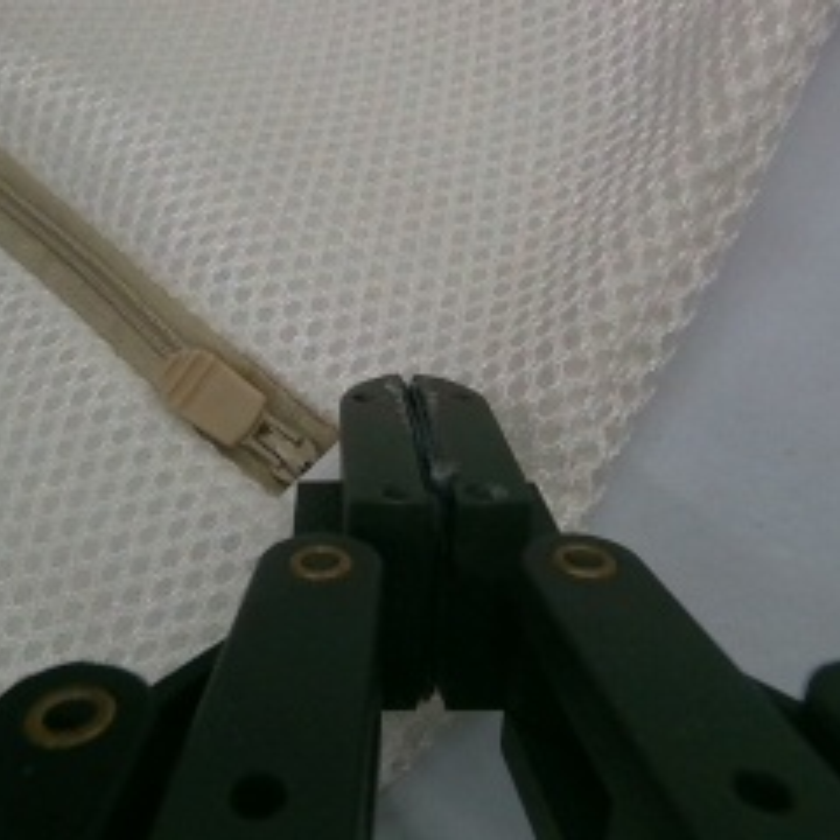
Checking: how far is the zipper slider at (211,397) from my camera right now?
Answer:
0.098 m
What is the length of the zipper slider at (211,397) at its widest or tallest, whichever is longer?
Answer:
0.023 m
